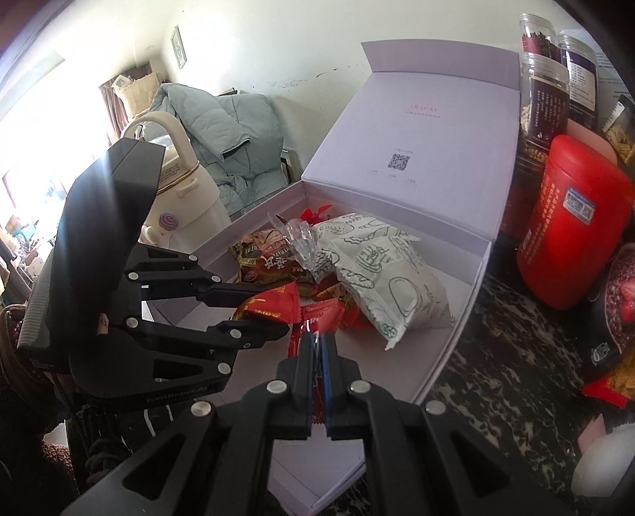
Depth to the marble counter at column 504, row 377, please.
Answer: About 139 millimeters
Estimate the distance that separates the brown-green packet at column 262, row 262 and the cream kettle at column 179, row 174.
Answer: About 126 millimeters
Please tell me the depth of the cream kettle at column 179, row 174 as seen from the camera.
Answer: About 200 millimeters
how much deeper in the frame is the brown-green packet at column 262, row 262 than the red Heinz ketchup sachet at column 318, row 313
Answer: About 63 millimeters
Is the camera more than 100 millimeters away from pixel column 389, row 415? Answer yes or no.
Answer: No
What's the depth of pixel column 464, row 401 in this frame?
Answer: About 138 millimeters
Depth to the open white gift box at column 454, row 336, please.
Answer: About 126 millimeters
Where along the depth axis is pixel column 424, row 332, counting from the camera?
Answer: About 181 millimeters
